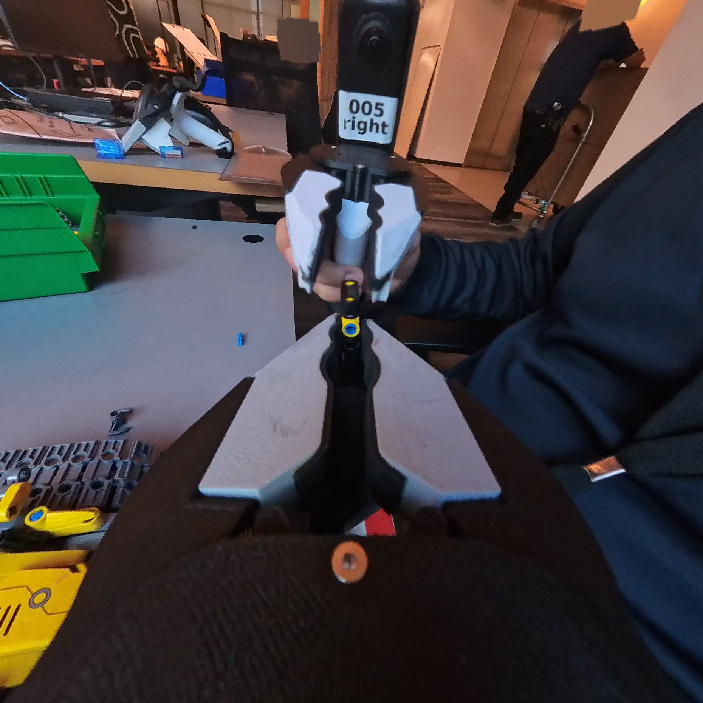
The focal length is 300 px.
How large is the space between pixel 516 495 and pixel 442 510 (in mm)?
16

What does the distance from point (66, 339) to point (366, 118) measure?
0.334 meters

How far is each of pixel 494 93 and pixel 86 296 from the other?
20.179 feet

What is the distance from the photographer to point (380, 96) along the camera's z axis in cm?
19.7

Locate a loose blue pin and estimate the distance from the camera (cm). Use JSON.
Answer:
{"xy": [240, 339], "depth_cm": 31.9}

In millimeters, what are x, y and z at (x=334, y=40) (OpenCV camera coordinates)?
(-147, -2857, 2774)

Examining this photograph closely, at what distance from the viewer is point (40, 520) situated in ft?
0.431

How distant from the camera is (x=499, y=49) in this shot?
4186 millimetres

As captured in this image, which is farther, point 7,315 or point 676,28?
point 676,28

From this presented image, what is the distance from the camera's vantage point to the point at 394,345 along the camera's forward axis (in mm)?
110

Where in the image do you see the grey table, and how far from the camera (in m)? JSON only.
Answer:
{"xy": [147, 320], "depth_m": 0.332}

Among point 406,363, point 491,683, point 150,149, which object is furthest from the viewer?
point 150,149

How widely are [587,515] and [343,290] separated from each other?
177 mm

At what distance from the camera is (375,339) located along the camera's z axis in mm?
114

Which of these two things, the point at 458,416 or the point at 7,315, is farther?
the point at 7,315

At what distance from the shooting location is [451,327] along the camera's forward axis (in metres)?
0.448

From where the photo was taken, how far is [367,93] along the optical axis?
0.645ft

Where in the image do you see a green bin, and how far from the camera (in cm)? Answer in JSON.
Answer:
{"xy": [41, 222], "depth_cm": 29.3}

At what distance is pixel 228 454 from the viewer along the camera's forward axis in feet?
0.237

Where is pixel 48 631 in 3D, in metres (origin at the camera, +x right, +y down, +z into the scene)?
(-0.108, 0.100, 0.110)
